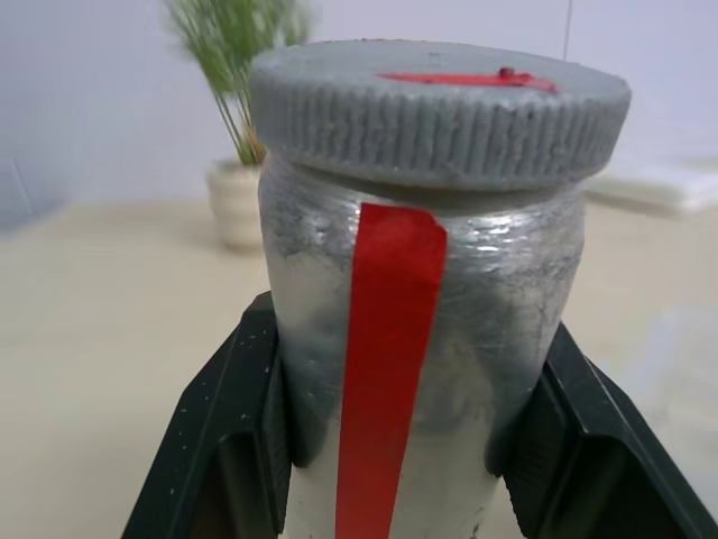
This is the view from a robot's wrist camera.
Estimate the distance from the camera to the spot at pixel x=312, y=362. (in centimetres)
approx. 6.2 cm
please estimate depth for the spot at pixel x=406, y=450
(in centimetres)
approx. 6.3 cm
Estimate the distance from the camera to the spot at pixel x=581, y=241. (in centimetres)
approx. 6.2 cm
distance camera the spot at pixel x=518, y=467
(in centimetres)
approx. 7.2 cm
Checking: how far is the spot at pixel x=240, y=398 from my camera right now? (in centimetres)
approx. 6.1 cm
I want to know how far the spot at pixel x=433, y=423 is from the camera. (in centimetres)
approx. 6.1 cm
